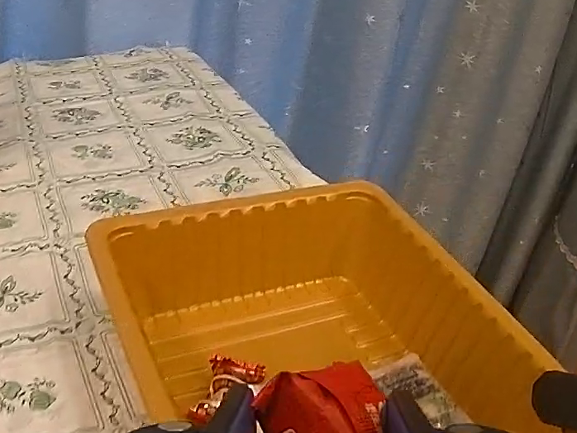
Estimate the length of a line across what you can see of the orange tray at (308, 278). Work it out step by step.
Real size ≈ 23.6 cm
Edges: (102, 289), (516, 321)
Size in the image = √((516 − 102)² + (321 − 289)²) = 415 px
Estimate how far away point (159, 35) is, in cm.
79.6
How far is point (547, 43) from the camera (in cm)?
115.8
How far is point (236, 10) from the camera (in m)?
0.91
